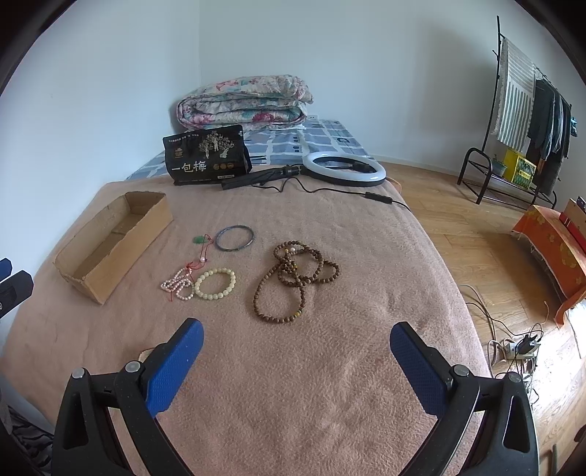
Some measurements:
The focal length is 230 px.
**closer to camera: the spot at [212, 348] or the spot at [255, 198]?**
the spot at [212, 348]

**Depth of the spot at [396, 96] from the viewer?**
127.5 cm

**Along the viewing direction, how far away is the spot at [384, 77]?**
118.1 cm

